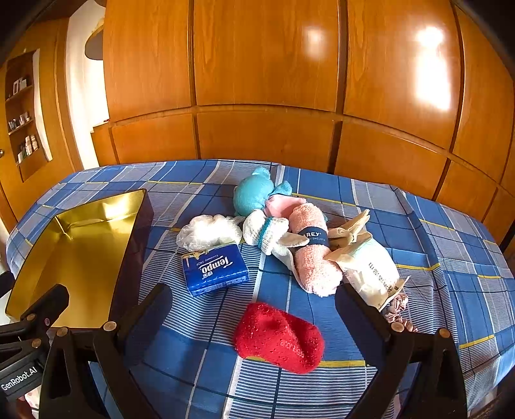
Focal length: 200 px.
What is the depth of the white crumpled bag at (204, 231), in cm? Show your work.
True size ≈ 8.5 cm
Edge pixels: (176, 237), (238, 226)
Size in the image = sqrt((238 - 176)^2 + (237 - 226)^2) = 63 px
Depth = focal length * true size / size in the image = 200 * 8.5 / 63 = 27.0 cm
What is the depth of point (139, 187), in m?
0.43
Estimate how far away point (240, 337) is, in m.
0.15
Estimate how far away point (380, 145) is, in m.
0.41
